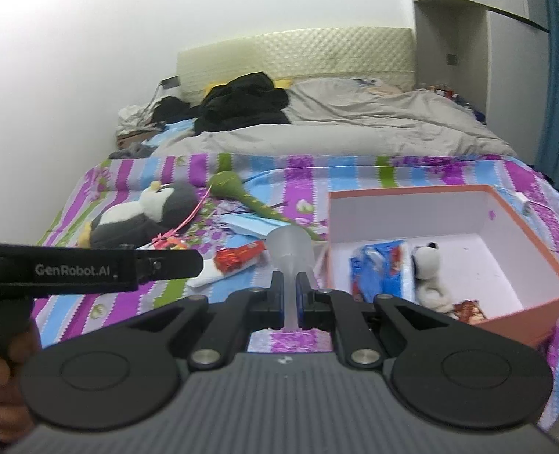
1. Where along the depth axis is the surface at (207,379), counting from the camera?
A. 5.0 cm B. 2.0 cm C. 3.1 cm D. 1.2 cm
A. 5.0 cm
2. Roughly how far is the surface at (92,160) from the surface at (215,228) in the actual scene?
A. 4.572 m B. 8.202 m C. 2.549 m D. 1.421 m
D. 1.421 m
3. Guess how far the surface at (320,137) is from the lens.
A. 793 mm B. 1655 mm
A. 793 mm
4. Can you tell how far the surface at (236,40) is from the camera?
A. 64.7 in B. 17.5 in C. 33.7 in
A. 64.7 in
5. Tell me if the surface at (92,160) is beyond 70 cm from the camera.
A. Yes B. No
A. Yes
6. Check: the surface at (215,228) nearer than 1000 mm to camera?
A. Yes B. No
A. Yes
